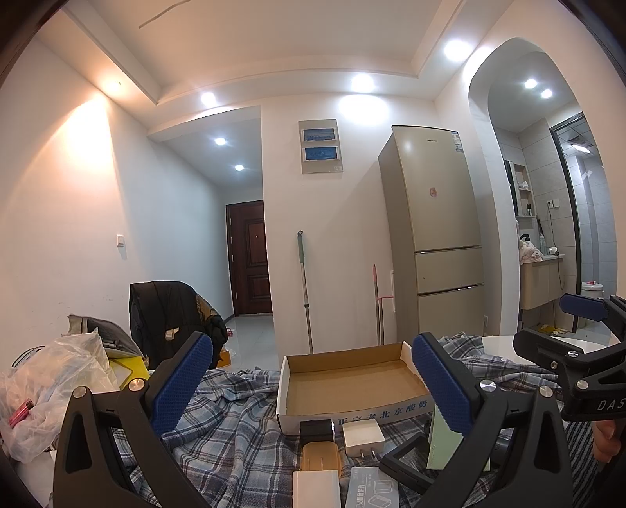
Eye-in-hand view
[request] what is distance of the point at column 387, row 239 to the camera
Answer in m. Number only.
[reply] 1.77
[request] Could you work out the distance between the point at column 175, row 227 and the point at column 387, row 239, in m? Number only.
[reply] 2.37
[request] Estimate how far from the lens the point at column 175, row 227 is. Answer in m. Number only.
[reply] 2.54
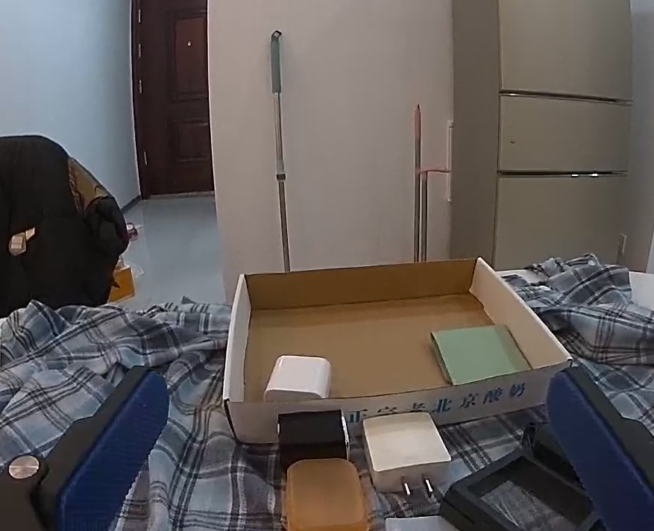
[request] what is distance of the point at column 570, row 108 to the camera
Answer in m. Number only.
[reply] 1.22
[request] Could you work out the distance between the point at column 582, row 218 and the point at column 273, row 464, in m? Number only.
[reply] 1.44
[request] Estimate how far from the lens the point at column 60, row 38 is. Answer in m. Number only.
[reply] 2.42
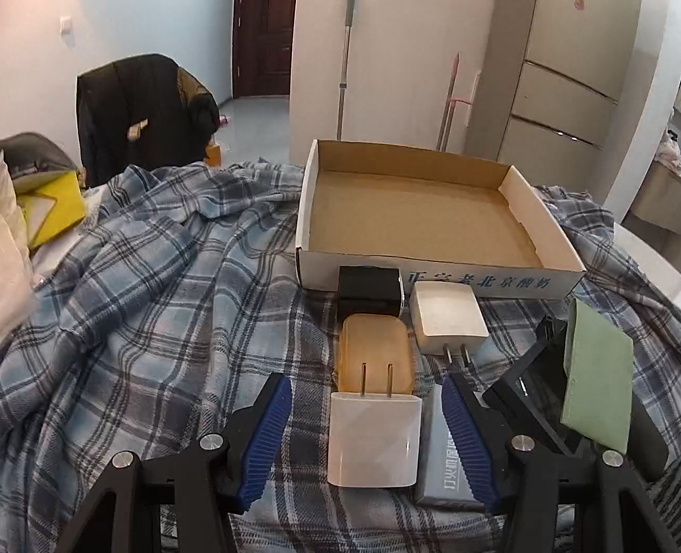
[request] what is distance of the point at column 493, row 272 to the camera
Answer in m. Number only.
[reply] 0.21
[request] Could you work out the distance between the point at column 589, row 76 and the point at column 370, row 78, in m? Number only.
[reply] 1.02
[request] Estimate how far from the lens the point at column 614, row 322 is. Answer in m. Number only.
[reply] 0.22
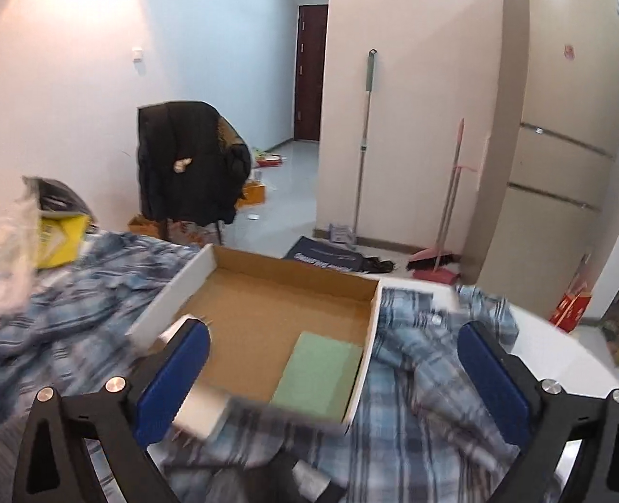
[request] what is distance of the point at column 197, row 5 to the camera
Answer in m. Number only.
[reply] 1.68
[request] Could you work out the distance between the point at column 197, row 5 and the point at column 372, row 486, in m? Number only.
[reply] 2.86
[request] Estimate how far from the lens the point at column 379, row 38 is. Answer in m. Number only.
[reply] 1.21
